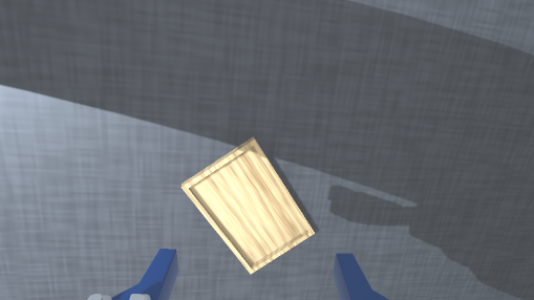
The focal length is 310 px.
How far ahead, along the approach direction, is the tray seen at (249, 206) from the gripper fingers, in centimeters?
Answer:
15.8 cm.
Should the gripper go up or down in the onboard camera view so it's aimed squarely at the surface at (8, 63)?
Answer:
Up.
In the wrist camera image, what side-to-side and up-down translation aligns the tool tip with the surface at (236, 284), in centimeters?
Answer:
Left 2.4 cm, down 16.1 cm.
